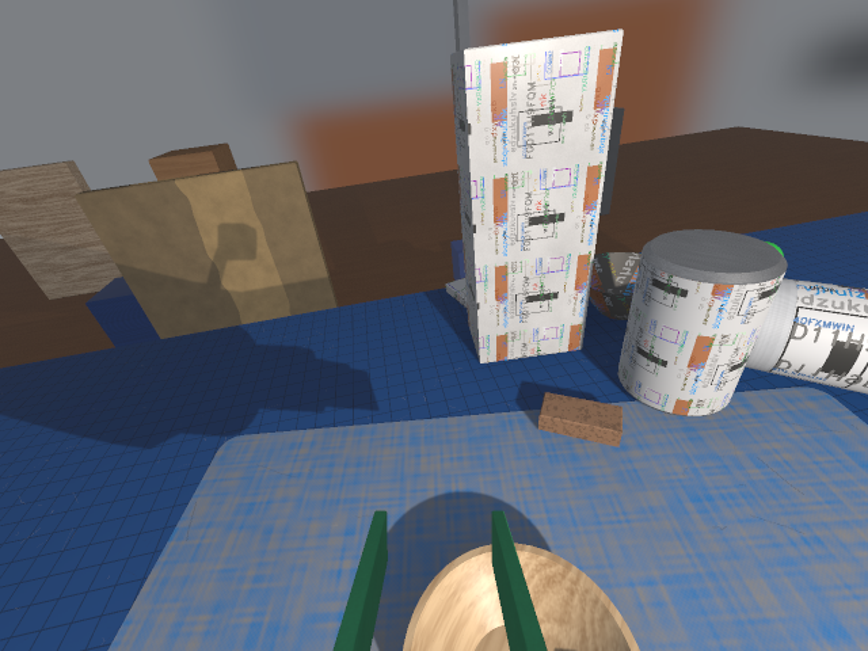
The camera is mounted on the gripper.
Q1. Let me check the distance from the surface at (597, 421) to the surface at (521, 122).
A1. 19.6 centimetres

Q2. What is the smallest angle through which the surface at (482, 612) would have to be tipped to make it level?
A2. 43 degrees

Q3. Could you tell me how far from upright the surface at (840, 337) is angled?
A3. 29 degrees

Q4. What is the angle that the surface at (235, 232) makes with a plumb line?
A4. 0 degrees

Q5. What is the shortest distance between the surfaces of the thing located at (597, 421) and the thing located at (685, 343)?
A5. 2.3 centimetres

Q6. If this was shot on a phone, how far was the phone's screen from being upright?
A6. 33 degrees

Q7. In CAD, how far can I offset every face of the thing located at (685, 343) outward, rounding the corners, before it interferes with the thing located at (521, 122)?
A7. 3.4 centimetres

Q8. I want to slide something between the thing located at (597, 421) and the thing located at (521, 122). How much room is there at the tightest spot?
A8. 5.9 centimetres

